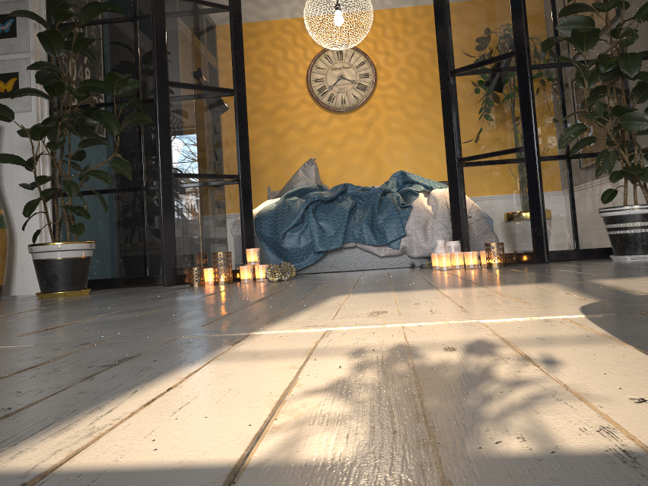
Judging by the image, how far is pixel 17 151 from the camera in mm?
4288

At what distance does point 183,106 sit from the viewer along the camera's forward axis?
4019 mm

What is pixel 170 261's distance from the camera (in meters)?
3.91

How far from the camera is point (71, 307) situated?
2704 mm

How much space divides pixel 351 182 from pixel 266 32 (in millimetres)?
1839

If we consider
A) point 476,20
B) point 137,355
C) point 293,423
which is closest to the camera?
point 293,423

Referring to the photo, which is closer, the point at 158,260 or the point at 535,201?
the point at 535,201

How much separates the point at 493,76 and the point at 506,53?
152 mm

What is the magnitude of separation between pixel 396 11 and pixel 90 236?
4.13 meters

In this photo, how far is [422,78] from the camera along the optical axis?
6862 mm

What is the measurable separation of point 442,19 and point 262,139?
3.16 metres

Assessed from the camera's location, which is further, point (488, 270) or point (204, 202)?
point (204, 202)

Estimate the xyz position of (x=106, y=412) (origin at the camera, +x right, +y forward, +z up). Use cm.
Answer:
(-24, 76, -19)

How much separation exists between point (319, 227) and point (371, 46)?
3.02m

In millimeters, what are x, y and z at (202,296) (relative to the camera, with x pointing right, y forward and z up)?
(-514, 2864, -224)

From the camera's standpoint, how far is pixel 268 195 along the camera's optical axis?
21.5ft

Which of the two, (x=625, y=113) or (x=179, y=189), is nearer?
(x=625, y=113)

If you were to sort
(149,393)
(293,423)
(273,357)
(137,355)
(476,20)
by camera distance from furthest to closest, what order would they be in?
1. (476,20)
2. (137,355)
3. (273,357)
4. (149,393)
5. (293,423)

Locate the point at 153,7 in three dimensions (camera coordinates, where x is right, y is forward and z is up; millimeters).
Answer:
(-1017, 3898, 1403)

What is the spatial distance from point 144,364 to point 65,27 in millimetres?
3467

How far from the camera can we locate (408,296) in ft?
7.11

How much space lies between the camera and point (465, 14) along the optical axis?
406 centimetres

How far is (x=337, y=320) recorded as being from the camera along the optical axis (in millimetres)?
1563
